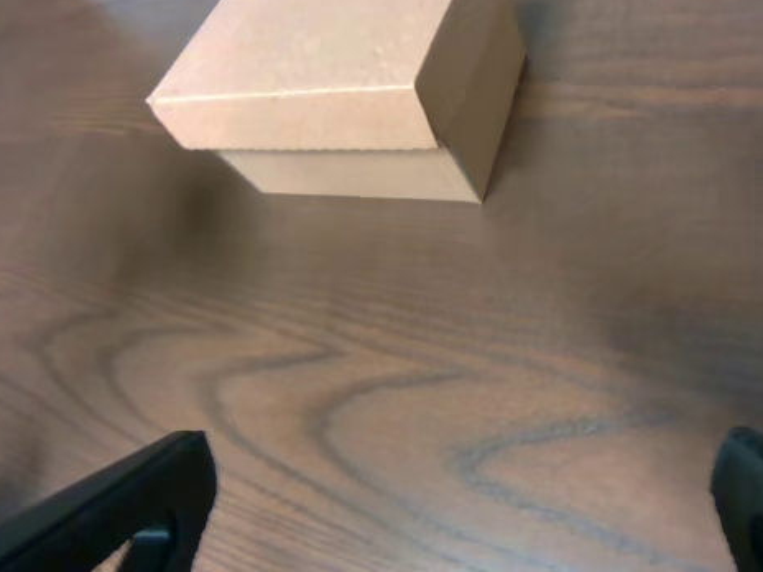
Only counting the approach direction, the box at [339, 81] is forward of the fingertip plane by 0.221 m.
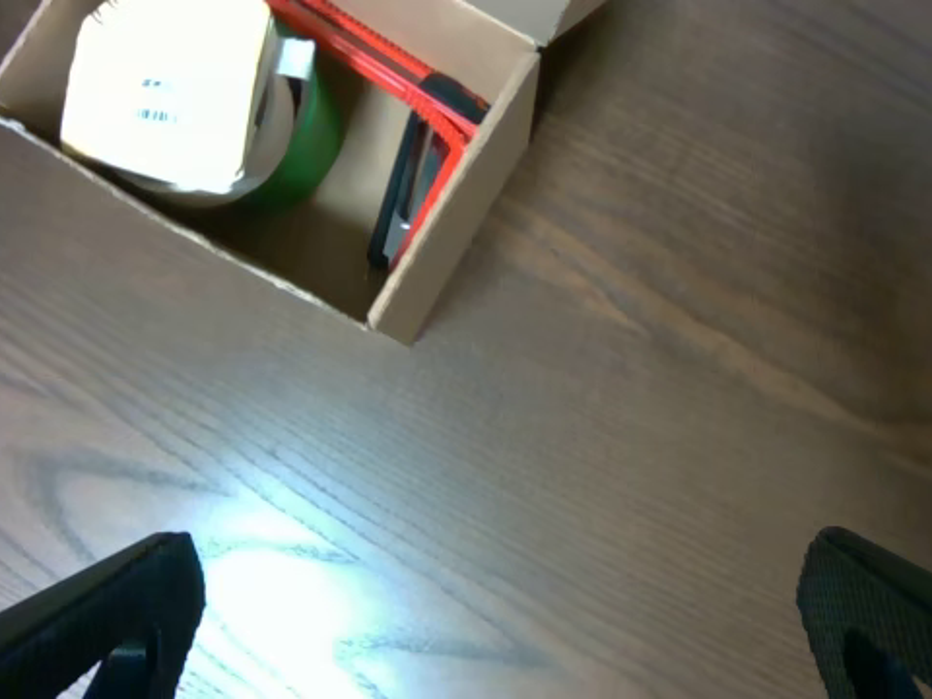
Only counting the approach direction, the box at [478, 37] is forward of the fingertip plane by 0.224 m.
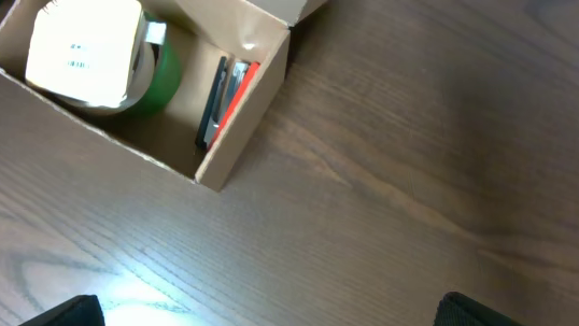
Only counting the approach direction, the box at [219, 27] is forward of the fingertip plane by 0.274 m.
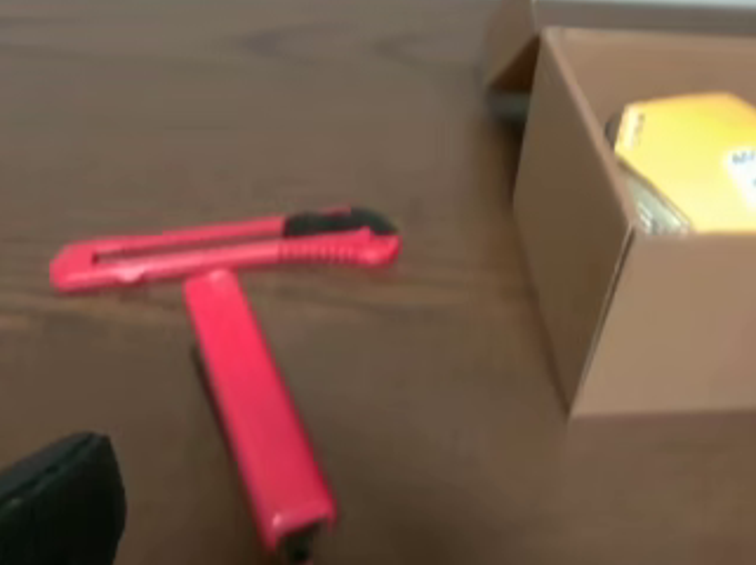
Only counting the approach direction, the red utility knife at [347, 234] is forward of the fingertip plane by 0.241 m.
